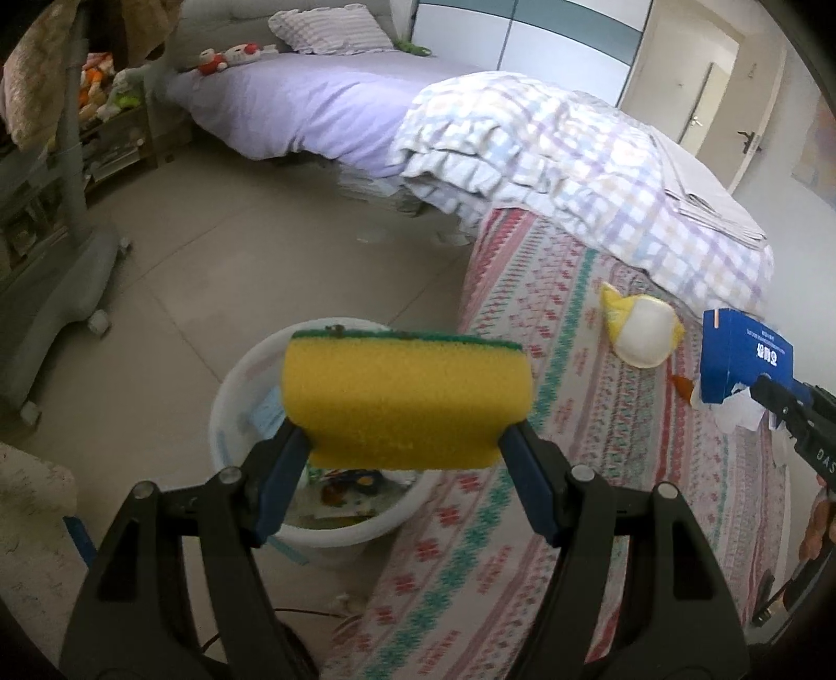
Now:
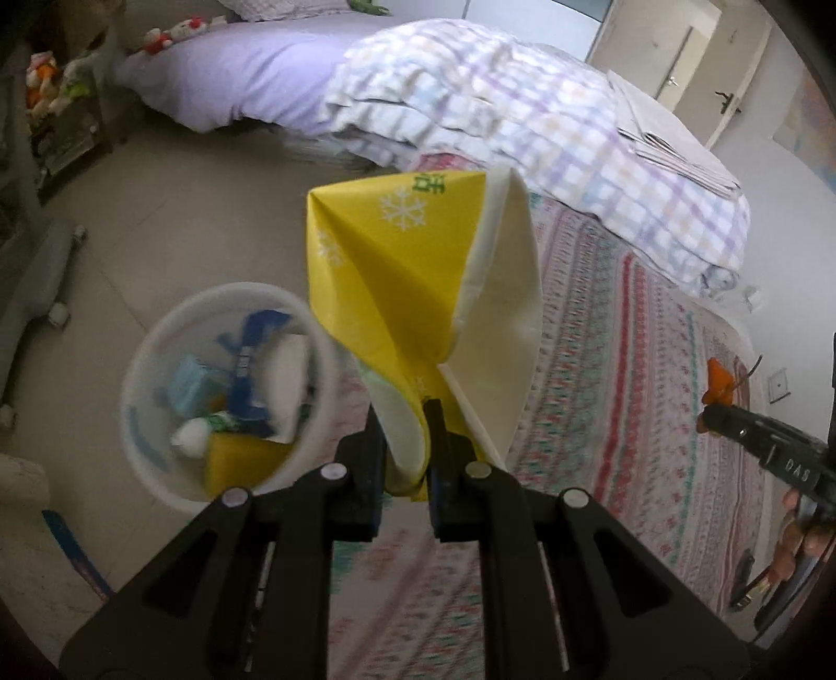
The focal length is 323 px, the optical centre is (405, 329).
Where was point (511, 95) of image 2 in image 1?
[573, 155]
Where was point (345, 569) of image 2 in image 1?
[457, 585]
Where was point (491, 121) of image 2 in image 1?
[558, 180]
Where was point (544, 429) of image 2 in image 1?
[611, 458]
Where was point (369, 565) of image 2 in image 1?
[478, 580]
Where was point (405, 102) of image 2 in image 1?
[480, 156]
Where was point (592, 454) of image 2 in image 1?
[647, 479]
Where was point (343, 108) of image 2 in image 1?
[416, 154]
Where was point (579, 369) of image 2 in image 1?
[635, 407]
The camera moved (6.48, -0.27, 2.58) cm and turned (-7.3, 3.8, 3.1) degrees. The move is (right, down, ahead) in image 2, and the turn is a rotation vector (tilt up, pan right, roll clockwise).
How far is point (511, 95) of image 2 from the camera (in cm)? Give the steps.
Match in image 1: (573, 155)
Lens distortion: too large to triangulate
Estimated depth ≈ 32.8 cm
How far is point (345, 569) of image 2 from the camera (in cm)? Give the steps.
Match in image 1: (457, 585)
Lens distortion: too large to triangulate
Estimated depth ≈ 14.8 cm
